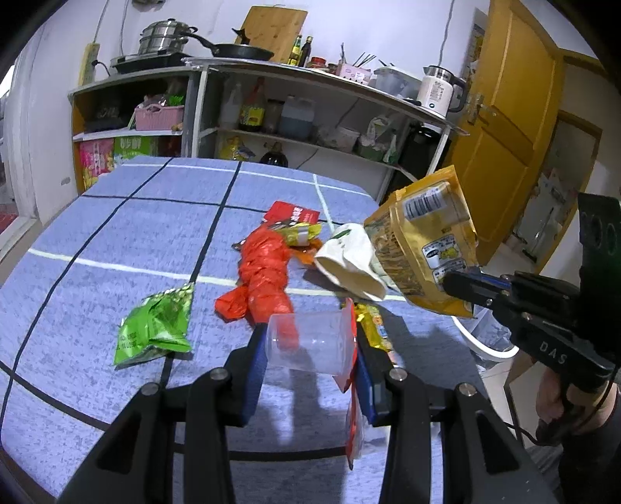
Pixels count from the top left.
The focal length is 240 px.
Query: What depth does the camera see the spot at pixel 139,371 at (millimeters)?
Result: about 130 millimeters
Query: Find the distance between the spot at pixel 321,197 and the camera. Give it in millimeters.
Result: about 439 millimeters
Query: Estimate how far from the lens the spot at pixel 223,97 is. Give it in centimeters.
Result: about 89.5 centimeters
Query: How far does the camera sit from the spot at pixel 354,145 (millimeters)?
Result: about 1115 millimeters
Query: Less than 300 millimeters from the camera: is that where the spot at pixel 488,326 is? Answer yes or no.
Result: no
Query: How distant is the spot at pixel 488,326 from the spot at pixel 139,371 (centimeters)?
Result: about 58.4 centimeters
